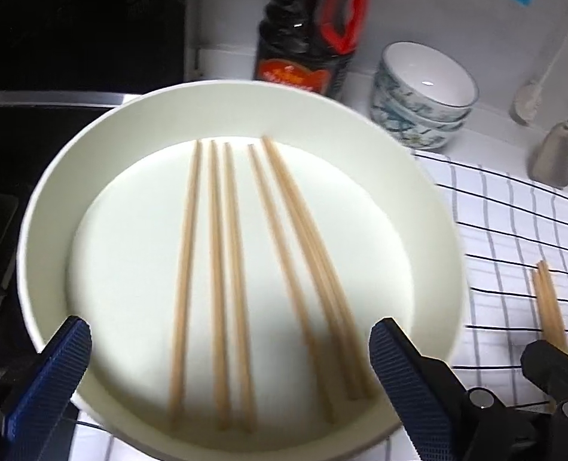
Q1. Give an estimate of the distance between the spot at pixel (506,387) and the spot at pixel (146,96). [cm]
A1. 39.9

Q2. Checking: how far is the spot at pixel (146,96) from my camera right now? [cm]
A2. 26.1

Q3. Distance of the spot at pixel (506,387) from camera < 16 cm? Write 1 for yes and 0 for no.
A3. 0

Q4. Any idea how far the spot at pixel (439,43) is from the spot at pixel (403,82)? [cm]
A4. 13.3

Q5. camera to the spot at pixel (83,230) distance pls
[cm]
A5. 24.6

